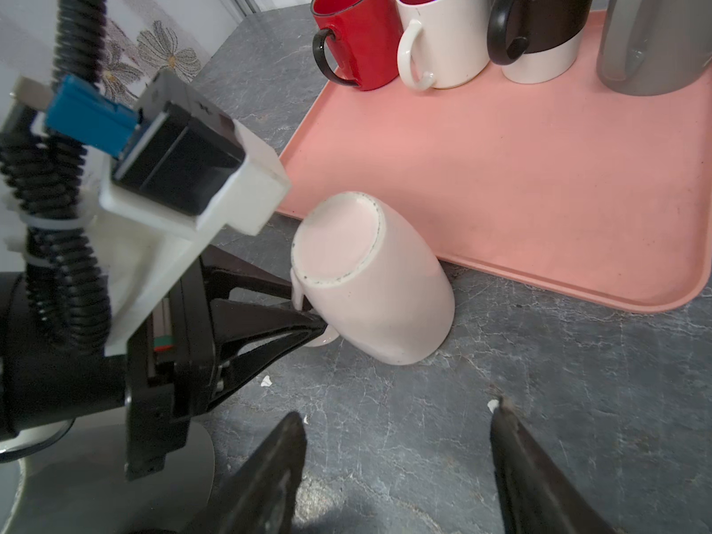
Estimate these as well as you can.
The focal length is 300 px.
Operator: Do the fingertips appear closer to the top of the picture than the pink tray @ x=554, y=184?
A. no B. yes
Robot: A.
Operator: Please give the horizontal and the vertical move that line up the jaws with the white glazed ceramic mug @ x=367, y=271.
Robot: 0.4 inches to the left, then 0.7 inches up.
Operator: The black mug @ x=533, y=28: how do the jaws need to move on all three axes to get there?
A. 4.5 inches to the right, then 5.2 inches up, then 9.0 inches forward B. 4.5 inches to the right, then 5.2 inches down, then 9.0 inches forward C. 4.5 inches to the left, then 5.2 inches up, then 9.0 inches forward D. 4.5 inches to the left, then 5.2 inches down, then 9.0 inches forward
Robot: A.
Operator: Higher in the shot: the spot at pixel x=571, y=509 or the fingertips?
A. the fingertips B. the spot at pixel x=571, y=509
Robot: A.
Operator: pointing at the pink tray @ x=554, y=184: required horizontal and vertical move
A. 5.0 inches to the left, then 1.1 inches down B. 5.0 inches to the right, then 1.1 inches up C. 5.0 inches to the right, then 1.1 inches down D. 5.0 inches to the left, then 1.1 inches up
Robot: B.
